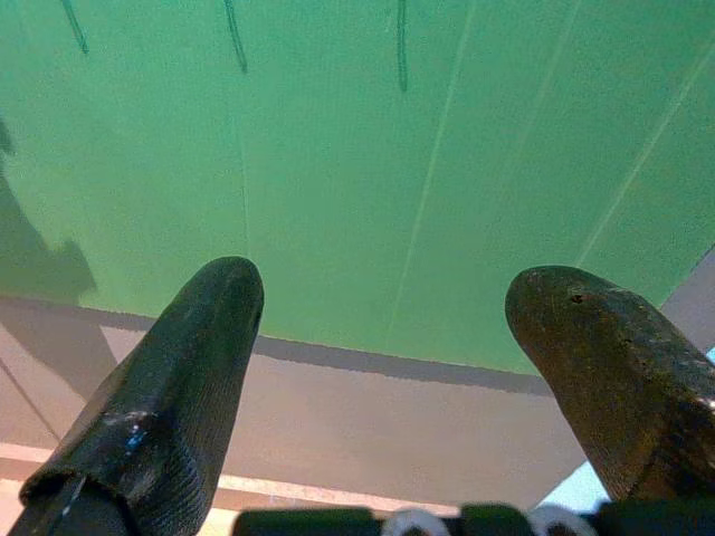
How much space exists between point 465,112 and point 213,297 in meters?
0.235

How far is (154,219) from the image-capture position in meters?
0.341

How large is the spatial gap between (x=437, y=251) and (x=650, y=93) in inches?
6.36

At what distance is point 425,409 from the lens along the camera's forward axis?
0.499 m

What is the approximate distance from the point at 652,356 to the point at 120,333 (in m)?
0.487

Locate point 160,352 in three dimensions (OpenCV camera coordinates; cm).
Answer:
(-2.8, 1.3, 6.5)

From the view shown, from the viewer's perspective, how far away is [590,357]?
74 millimetres

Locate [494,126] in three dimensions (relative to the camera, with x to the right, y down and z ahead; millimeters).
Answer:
(84, -83, 277)

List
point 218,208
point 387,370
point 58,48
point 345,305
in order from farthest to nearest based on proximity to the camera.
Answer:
point 387,370
point 345,305
point 218,208
point 58,48

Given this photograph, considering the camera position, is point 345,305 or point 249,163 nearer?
point 249,163

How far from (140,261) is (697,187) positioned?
0.408 m

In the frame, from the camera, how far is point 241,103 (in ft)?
0.916

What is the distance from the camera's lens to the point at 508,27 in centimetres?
24.2

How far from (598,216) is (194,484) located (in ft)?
1.036

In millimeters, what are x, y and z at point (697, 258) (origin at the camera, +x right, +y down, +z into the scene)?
(248, -3, 328)

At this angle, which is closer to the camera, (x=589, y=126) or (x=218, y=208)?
(x=589, y=126)

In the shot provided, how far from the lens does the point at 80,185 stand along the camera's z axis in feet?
1.077

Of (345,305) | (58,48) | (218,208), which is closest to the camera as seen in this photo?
(58,48)

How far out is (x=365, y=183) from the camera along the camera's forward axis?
0.308 meters

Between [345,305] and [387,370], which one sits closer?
[345,305]

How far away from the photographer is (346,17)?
9.66 inches

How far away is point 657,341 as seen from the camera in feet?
0.217

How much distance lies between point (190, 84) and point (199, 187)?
72 mm
